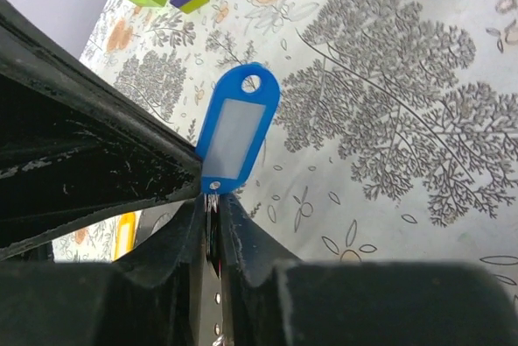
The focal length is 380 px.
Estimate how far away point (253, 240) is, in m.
0.09
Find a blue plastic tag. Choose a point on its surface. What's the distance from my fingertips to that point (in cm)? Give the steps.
Where the fingertips would meet: pixel (211, 197), depth ≈ 14.9 cm
Blue plastic tag: pixel (241, 110), depth ≈ 11.8 cm
Forward = object depth - fingertip depth = 11.8 - 14.9 = -3.1 cm
Right of the fingertips ≈ 1.0 cm
Down from the fingertips ≈ -3.1 cm
Total distance = sqrt(forward^2 + right^2 + down^2) = sqrt((-3.1)^2 + 1.0^2 + (-3.1)^2) = 4.5 cm
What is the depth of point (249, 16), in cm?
25.6
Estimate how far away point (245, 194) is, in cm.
20.7
